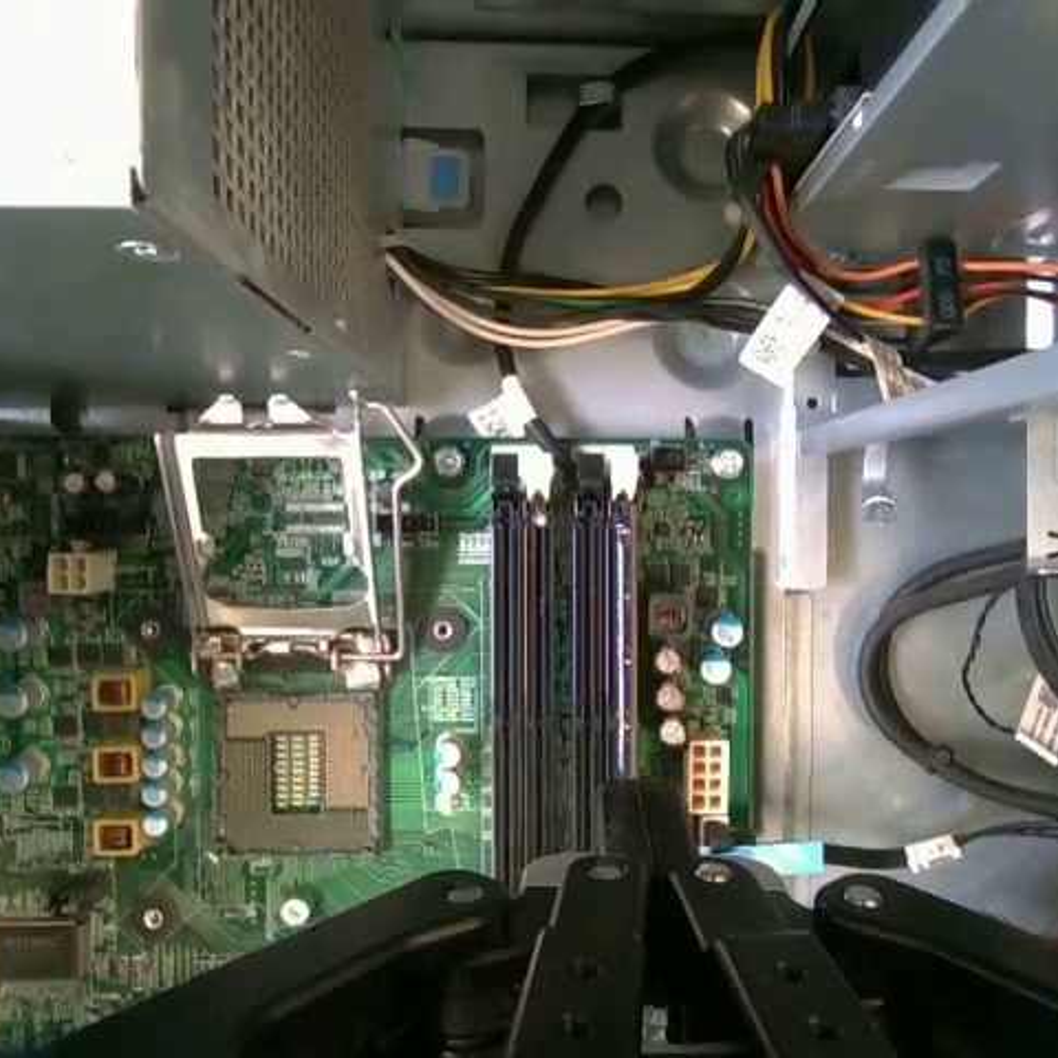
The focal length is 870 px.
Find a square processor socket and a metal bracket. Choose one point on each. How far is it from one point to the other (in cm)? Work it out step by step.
Square processor socket: pixel (298, 776), depth: about 22.3 cm
Metal bracket: pixel (347, 638), depth: about 21.8 cm
Offset in the image plane: about 3.9 cm
Depth offset = 22.3 - 21.8 = 0.5 cm
Straight-line distance = sqrt(offset in the image plane^2 + depth offset^2) = sqrt(3.9^2 + 0.5^2) = 3.9 cm
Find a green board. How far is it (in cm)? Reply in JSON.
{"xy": [14, 898], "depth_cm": 22.1}
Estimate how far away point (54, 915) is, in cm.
22.2
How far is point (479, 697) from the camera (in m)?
0.23
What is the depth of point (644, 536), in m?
0.23
